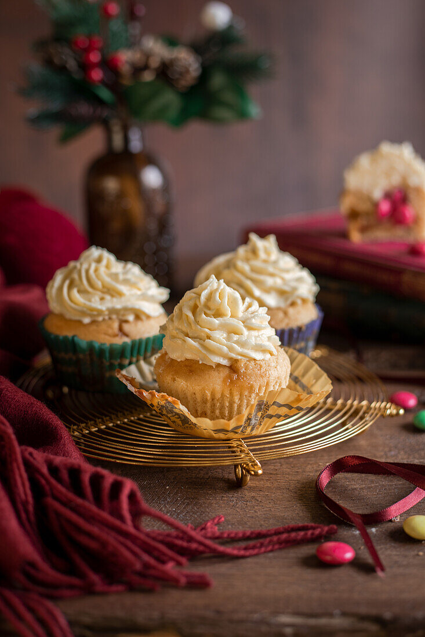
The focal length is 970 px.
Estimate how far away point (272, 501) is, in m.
0.48
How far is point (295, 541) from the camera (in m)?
0.45
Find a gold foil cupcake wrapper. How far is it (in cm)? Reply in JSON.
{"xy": [255, 414], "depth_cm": 49.4}
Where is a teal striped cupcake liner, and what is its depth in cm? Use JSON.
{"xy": [95, 360], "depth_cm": 56.7}
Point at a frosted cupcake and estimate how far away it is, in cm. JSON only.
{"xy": [101, 318], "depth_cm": 56.9}
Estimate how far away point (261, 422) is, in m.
0.50
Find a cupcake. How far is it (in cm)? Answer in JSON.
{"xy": [220, 352], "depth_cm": 50.3}
